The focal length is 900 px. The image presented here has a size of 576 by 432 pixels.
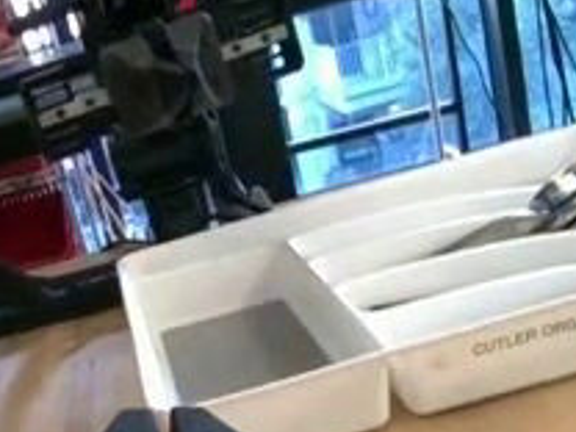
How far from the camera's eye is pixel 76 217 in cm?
243.8

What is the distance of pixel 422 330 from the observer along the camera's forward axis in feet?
1.691

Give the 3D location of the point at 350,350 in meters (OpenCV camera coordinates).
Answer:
(0.033, 0.077, 0.524)

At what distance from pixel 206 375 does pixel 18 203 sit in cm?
195.1

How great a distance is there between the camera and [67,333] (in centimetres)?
71.1

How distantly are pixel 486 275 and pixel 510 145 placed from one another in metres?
0.229

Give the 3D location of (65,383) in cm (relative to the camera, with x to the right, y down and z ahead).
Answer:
(-15.7, 11.8, 61.5)

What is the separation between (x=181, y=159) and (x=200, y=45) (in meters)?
0.183

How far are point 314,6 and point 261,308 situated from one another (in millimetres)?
573

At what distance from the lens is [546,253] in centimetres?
58.4

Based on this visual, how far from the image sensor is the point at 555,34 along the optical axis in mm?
3862

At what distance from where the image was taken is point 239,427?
455 millimetres

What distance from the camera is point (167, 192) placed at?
74.6 centimetres

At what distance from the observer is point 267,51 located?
61.7cm

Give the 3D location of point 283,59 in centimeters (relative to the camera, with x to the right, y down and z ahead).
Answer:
(-0.6, -10.4, 62.4)

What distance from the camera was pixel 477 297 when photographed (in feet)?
1.740

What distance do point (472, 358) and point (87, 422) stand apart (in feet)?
0.773

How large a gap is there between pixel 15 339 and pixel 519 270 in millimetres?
396
